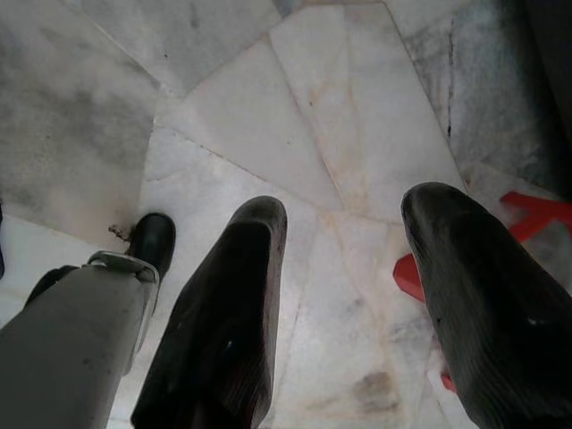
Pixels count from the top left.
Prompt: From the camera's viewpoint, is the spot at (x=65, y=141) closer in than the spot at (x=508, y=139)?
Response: Yes.

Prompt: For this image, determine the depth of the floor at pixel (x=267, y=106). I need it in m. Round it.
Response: 0.64

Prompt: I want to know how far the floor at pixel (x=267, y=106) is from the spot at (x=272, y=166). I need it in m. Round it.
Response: 0.11

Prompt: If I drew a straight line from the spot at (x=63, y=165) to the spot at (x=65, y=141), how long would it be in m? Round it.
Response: 0.04

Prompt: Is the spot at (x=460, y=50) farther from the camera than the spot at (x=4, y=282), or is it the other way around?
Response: spot at (x=460, y=50)

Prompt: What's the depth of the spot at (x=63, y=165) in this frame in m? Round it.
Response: 0.59

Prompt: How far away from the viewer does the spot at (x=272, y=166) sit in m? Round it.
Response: 0.66

